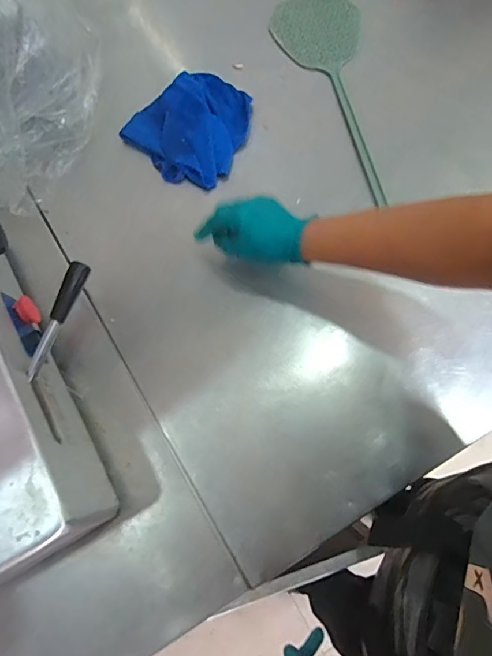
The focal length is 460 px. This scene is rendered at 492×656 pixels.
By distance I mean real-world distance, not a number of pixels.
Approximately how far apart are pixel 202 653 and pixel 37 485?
1056 millimetres

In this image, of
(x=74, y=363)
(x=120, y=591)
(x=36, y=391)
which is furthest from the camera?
(x=74, y=363)

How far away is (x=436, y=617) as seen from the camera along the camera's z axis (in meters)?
0.386

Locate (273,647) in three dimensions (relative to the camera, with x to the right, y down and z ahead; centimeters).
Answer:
(7.1, 83.2, 119.6)

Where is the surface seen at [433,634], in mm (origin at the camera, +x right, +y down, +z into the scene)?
(156, 255, 382)

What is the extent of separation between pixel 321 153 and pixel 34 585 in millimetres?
713

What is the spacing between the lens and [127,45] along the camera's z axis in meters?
0.778

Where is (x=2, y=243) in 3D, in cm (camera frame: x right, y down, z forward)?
(-27.5, -9.6, 51.9)

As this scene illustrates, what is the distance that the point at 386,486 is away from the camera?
0.585m

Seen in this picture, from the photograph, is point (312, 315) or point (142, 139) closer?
point (312, 315)

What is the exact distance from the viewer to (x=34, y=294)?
671 millimetres

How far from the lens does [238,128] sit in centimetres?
71.7

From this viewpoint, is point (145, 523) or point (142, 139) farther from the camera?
point (142, 139)

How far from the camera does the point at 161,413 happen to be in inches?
24.49

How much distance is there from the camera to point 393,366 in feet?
2.051

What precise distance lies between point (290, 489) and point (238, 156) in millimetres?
496

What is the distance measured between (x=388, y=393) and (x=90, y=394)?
40.4 centimetres

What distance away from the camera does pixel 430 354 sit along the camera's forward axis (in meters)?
0.625

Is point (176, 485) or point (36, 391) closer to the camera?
point (36, 391)

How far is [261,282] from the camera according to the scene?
2.146 ft

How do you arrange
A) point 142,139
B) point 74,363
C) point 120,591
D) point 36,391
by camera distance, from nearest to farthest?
point 36,391, point 120,591, point 74,363, point 142,139

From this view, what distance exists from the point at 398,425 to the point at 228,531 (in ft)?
0.854

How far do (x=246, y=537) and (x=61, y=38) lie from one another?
0.740 m
